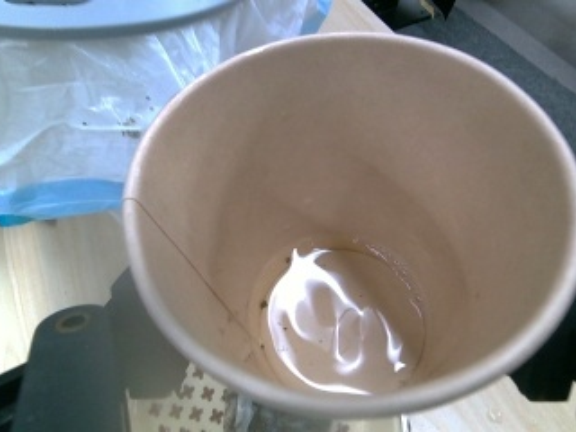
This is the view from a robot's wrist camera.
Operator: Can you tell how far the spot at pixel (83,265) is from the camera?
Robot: Approx. 36.7 cm.
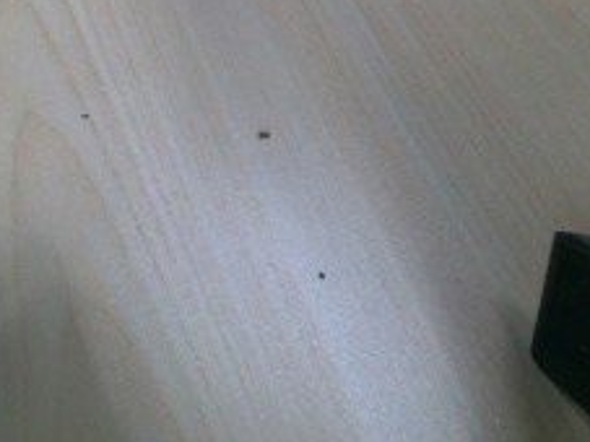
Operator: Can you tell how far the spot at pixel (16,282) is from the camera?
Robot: Approx. 9.5 cm.
